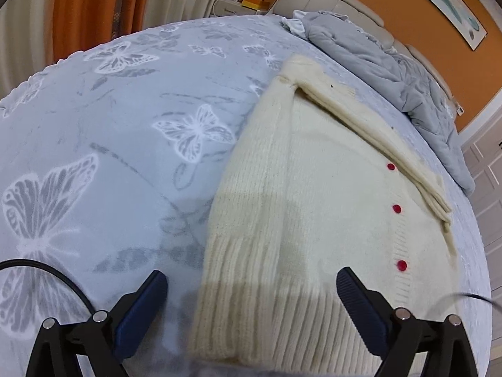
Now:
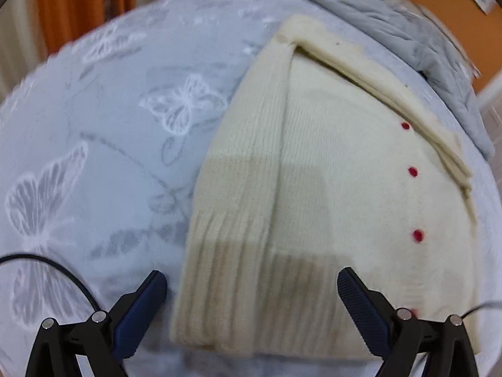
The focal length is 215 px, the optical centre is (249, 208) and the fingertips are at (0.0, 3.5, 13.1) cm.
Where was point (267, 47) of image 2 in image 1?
[271, 87]
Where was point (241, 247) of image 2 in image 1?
[259, 270]
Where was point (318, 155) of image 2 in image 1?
[316, 192]
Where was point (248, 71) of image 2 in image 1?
[254, 108]
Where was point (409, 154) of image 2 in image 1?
[393, 193]
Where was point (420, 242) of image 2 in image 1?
[403, 271]
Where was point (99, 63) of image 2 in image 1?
[112, 76]
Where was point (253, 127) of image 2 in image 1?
[264, 163]
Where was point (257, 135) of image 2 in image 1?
[268, 171]
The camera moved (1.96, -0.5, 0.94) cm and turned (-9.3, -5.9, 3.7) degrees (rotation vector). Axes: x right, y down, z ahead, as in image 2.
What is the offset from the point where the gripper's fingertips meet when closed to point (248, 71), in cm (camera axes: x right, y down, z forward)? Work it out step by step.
Match in image 1: (254, 108)
Lens distortion: noticeable, but triangulation still works here
Corrected for the turn = (254, 108) rotated by (9.3, 5.9, -3.7) degrees = (270, 60)
Shift in x = 270 - 248 = 22 px
Pixels from centre = 270 - 249 = 21 px
Depth = (focal length · move right - pixels from centre · move ahead) / shift = (215 · 1.96 - 21 · 0.94) / 22 = (421.4 - 19.74) / 22 = 401.66 / 22 = 18.3 cm
Right of the camera ≈ -0.1 cm
Down from the camera ≈ -13.7 cm
From the fingertips = (right, down, depth) - fingertips = (-0.1, -13.7, 18.3) - (0.0, 3.5, 13.1) = (-0.1, -17.2, 5.2) cm
Between the fingers? no
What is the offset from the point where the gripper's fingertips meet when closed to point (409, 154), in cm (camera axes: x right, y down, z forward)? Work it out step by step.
Match in image 1: (393, 193)
Lens distortion: too large to triangulate
Estimated depth ≈ 19.9 cm
Right of the camera ≈ 19.1 cm
Down from the camera ≈ -6.4 cm
From the fingertips = (right, down, depth) - fingertips = (19.1, -6.4, 19.9) - (0.0, 3.5, 13.1) = (19.1, -9.9, 6.8) cm
Between the fingers? no
